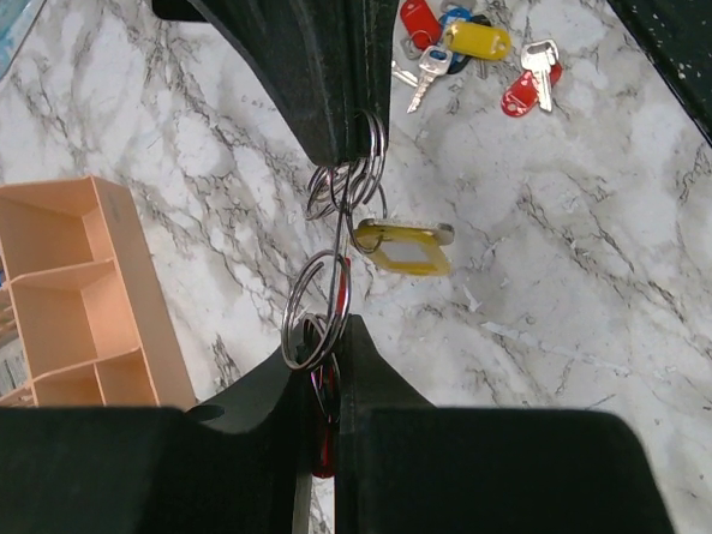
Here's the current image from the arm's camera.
is the spot at (x=267, y=208) further away than 19 cm from cam
=> Yes
is the spot at (x=539, y=233) further away than 20 cm from cam
=> Yes
is the spot at (x=429, y=1) further away than 60 cm from cam
=> No
is the spot at (x=226, y=281) further away than 70 cm from cam
=> No
is the spot at (x=605, y=337) further away than 20 cm from cam
=> Yes
is the spot at (x=143, y=257) further away than 70 cm from cam
=> No
For this image, determine the depth of the spot at (x=81, y=129). (in centimetres)
=> About 47.7 cm
